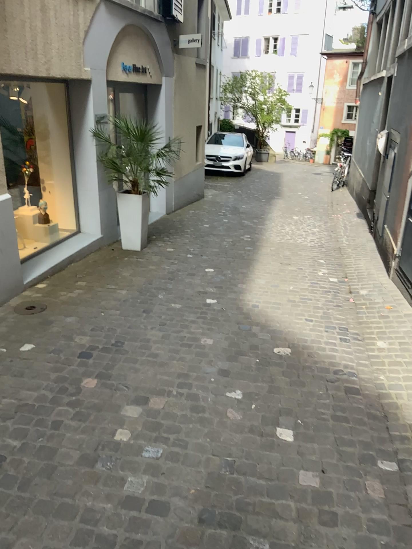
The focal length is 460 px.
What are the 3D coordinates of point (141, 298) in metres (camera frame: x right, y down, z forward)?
(-0.58, 0.27, 4.22)

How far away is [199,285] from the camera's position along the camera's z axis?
182 inches

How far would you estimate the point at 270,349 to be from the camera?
339cm

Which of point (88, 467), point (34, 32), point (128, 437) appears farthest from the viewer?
point (34, 32)

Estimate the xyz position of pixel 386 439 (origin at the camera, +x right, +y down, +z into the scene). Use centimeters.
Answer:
(97, 92, 246)

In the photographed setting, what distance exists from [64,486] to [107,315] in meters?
1.89

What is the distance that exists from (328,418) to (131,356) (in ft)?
4.46

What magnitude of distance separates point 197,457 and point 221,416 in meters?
0.36

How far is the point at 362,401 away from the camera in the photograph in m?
2.79

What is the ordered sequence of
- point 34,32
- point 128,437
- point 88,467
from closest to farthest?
point 88,467
point 128,437
point 34,32

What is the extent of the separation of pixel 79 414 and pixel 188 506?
0.87 metres

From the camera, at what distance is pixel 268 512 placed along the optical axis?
1956mm

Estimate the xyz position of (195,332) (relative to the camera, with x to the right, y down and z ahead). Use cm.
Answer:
(-8, 50, 359)

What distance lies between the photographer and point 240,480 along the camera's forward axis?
2.13 meters

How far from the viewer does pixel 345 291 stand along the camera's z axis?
4625mm

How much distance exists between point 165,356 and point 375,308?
211 cm

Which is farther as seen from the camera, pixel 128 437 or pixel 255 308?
pixel 255 308

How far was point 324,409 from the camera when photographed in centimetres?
269

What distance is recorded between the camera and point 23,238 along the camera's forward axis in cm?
401

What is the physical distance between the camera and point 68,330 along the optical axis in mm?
3506

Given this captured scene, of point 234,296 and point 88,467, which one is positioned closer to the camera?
point 88,467

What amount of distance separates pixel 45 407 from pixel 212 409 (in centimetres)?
94

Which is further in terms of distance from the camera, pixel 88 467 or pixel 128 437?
pixel 128 437
